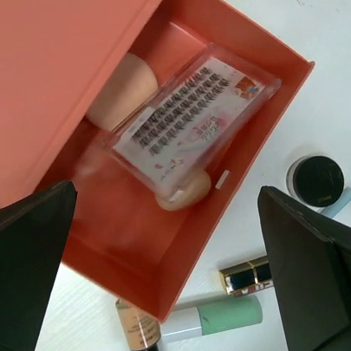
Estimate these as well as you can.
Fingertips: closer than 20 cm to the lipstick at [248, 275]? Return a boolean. false
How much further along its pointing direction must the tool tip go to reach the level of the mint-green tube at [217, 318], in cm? 1.4 cm
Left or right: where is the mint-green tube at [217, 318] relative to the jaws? right
